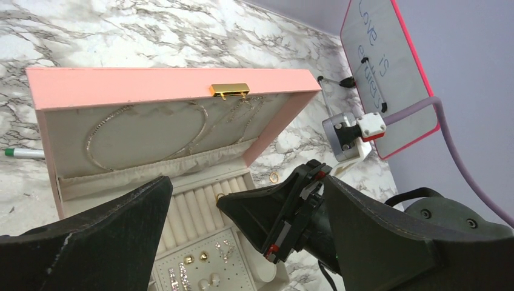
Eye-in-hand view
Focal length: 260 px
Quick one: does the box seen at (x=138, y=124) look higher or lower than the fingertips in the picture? higher
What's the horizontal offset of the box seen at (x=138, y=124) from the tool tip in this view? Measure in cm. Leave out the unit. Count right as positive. -8.7
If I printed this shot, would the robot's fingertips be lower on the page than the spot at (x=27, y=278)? no
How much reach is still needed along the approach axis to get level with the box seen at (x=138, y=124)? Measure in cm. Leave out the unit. 6.5
